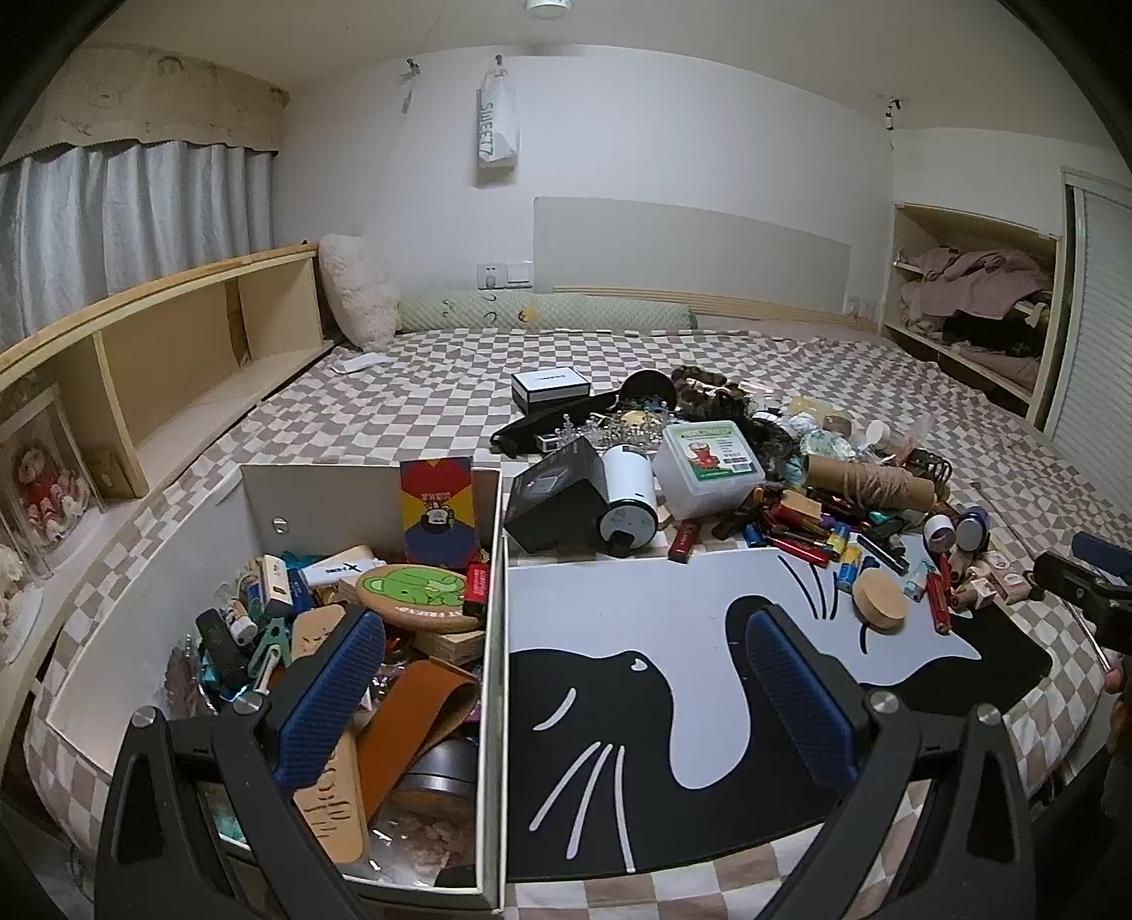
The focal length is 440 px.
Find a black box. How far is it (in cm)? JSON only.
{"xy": [556, 502], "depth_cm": 41.6}
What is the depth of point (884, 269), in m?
1.230
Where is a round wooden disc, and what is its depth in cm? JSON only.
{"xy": [878, 595], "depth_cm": 33.2}
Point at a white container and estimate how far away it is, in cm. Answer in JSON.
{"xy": [705, 468], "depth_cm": 43.8}
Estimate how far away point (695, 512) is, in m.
0.465
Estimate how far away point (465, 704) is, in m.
0.202
